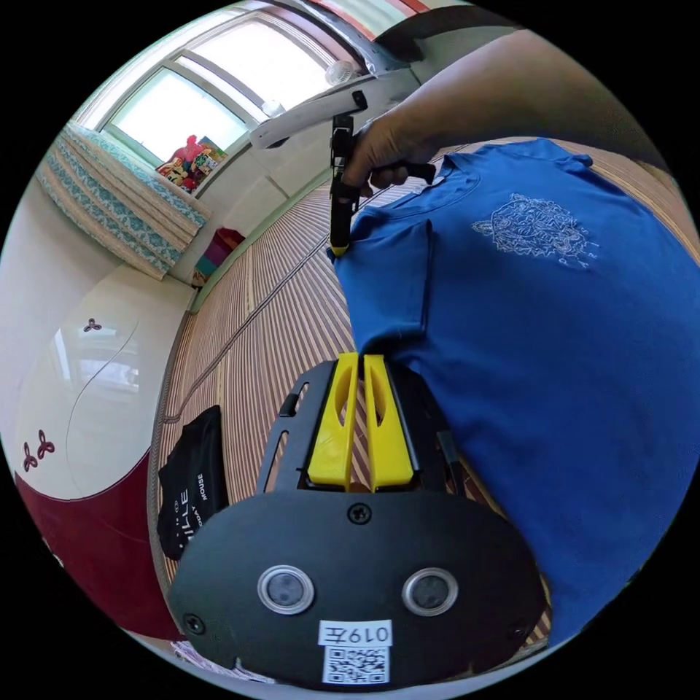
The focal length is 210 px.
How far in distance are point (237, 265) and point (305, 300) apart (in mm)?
978

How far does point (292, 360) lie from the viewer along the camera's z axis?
0.34 meters

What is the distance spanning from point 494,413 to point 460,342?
0.08m

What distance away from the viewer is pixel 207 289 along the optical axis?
1341 millimetres

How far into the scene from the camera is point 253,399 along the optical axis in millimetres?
367

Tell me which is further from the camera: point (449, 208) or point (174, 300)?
point (174, 300)

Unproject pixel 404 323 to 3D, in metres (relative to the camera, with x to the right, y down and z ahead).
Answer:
(0.058, -0.037, 0.224)

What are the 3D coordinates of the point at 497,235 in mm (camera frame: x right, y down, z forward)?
(204, -169, 215)

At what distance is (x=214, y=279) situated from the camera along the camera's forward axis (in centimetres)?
134.1

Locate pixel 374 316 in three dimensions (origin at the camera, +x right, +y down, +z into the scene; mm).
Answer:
(27, -49, 248)

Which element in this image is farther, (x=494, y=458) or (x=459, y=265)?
(x=459, y=265)

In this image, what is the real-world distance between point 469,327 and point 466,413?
0.293 ft

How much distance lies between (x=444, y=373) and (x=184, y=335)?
148.8cm

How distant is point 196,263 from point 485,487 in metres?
2.17

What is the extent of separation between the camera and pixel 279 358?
1.226 ft

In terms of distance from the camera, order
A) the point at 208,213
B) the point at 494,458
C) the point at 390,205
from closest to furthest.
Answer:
1. the point at 494,458
2. the point at 390,205
3. the point at 208,213

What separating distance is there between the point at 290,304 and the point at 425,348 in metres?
0.33

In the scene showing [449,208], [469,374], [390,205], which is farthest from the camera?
[390,205]

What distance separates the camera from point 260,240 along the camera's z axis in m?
1.05

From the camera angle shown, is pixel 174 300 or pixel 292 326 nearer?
pixel 292 326

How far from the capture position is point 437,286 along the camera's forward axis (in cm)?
23.6

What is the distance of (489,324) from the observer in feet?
0.60

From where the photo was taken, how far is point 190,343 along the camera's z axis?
36.93 inches
